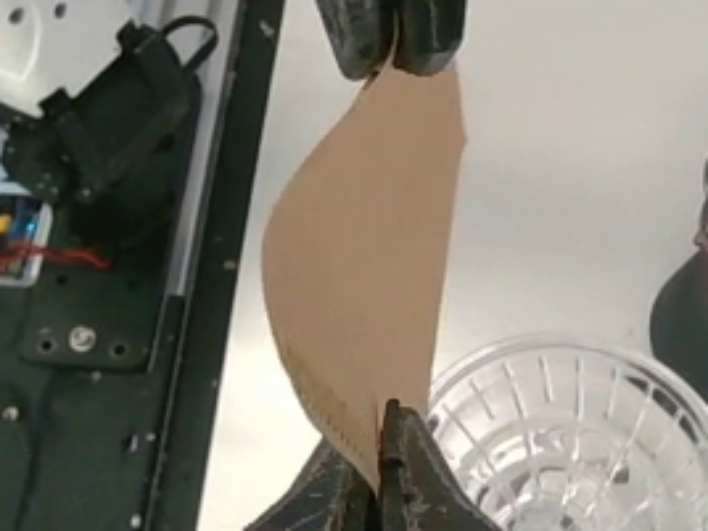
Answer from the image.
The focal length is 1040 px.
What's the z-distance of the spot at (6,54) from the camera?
44.6 centimetres
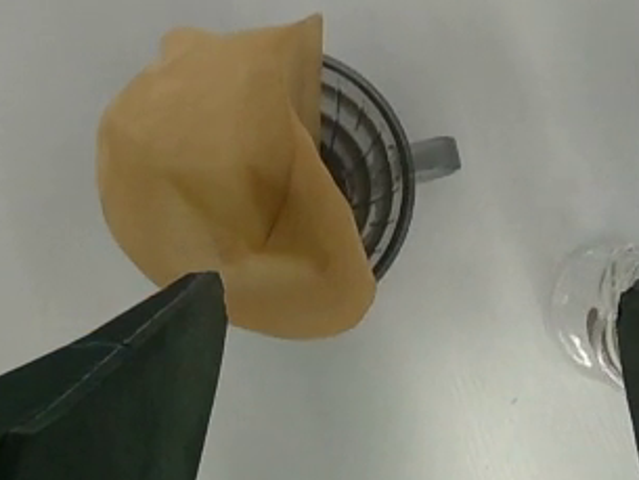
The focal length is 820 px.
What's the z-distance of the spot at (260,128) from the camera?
29.8 centimetres
